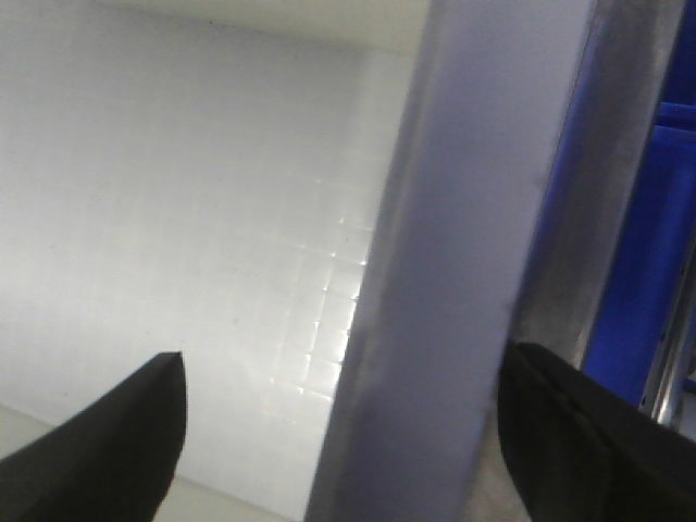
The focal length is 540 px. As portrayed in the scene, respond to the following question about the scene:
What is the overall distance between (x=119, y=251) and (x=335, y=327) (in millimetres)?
133

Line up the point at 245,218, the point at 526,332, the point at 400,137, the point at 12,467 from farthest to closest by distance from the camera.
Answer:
the point at 245,218 > the point at 526,332 > the point at 400,137 > the point at 12,467

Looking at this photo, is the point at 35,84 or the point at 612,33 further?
the point at 35,84

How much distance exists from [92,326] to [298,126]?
165mm

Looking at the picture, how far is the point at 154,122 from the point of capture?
305 mm

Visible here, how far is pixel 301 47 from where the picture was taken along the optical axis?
0.932 ft

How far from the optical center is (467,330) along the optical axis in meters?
0.082

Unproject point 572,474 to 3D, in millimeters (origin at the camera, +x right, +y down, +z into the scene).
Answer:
(35, 37, 86)

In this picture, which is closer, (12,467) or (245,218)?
(12,467)

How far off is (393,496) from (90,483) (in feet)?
0.131

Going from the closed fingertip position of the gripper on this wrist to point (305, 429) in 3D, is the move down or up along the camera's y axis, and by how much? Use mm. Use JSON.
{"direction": "down", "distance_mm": 67}

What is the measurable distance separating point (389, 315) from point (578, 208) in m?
0.184

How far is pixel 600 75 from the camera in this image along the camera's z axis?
238 millimetres

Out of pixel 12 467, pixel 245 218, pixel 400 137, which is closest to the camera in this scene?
pixel 12 467

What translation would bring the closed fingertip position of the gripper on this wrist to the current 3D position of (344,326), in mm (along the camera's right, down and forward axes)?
(-2, 13, 158)

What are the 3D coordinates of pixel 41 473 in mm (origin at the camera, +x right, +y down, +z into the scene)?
(-36, 27, 65)

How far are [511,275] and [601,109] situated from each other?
18.9cm

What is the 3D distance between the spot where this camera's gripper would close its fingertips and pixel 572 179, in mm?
164

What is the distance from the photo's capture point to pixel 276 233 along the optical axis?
0.287m

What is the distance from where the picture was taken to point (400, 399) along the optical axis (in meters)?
0.081

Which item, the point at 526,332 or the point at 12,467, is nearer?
the point at 12,467

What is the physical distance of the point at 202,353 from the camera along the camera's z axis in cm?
29.5

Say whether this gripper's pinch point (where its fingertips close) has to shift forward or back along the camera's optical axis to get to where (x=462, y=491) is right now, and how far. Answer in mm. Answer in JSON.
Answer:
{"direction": "back", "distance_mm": 41}

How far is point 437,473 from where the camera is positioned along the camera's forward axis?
3.14 inches

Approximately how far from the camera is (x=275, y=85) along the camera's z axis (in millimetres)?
288

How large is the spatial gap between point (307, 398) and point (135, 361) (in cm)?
10.1

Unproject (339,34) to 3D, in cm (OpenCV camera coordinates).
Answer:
(-0.4, -10.3, 26.6)
